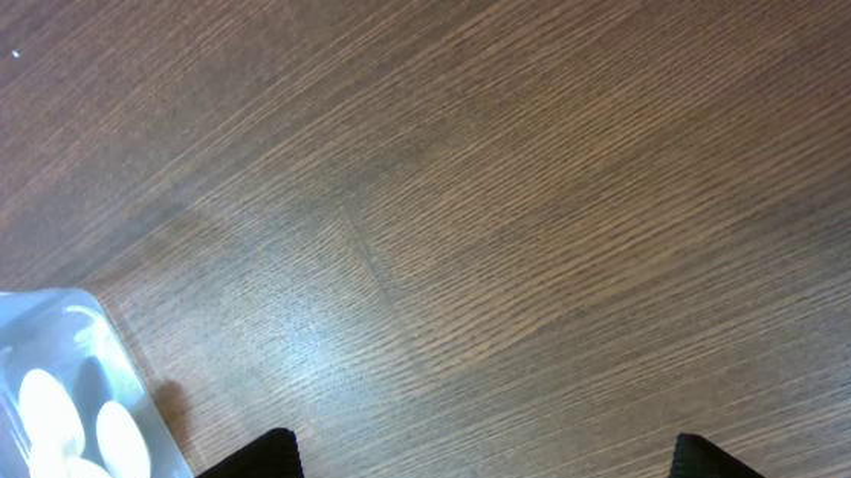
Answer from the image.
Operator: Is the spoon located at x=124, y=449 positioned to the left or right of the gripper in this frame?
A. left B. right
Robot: A.
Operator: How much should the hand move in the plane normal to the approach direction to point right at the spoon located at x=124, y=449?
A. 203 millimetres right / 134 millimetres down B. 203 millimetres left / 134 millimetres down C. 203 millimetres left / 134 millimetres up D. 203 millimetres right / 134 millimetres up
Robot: B.
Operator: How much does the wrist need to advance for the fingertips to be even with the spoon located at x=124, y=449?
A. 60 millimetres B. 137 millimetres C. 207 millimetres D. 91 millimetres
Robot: B.
